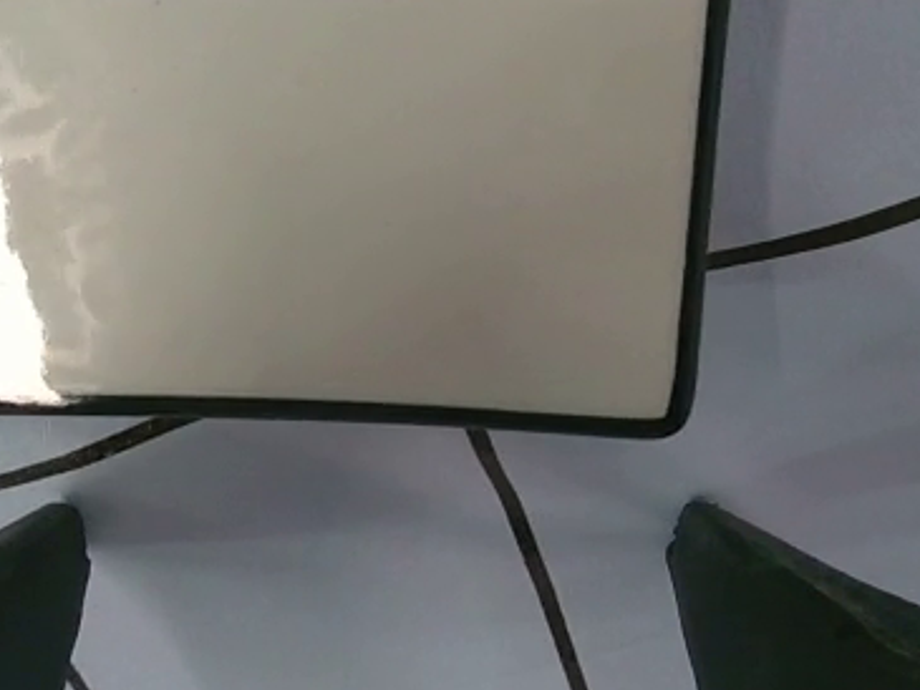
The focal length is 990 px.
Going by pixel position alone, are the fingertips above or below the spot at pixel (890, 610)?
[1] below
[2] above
2
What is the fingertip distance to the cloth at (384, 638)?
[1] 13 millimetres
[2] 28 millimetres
2
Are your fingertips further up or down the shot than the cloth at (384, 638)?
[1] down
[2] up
2
